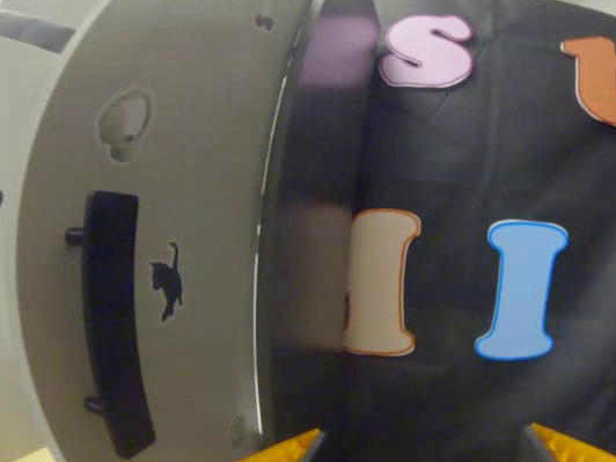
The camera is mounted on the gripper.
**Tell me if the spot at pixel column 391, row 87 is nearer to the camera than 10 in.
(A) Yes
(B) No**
B

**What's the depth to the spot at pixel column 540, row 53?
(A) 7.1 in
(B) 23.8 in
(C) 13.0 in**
B

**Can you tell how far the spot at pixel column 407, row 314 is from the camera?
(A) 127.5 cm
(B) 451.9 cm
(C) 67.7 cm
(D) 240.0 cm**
C

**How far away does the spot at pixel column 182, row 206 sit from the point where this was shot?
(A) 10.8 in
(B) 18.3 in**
A

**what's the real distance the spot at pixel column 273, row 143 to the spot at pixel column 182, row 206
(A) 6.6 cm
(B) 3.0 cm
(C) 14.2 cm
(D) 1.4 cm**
C

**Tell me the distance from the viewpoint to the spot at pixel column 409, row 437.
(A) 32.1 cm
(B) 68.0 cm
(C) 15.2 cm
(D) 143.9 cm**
B

